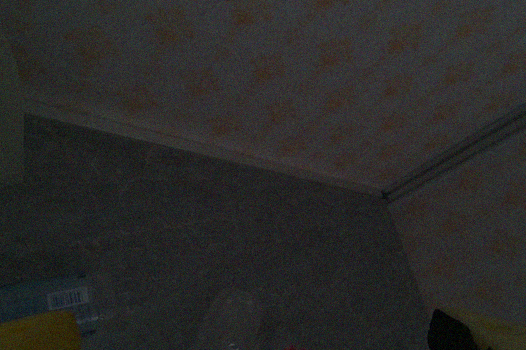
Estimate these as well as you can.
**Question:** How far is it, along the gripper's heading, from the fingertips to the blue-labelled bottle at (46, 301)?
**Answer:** Close to 0.162m.

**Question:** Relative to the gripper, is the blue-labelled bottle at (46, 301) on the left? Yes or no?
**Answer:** yes

